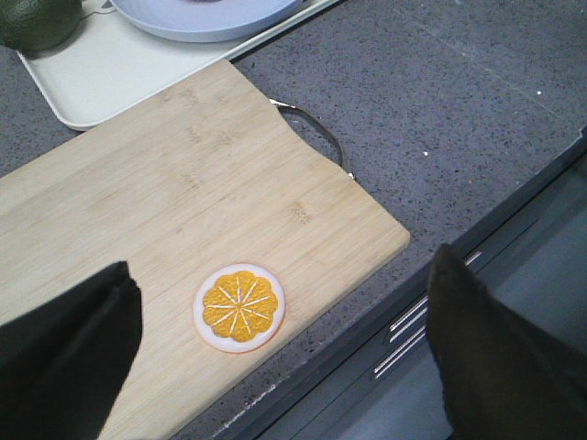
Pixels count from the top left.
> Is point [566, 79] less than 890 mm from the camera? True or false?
True
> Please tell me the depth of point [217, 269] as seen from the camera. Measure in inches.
11.9 in
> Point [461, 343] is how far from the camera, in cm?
9.5 cm
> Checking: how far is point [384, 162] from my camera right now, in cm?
35.7 cm
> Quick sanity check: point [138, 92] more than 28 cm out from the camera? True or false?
True
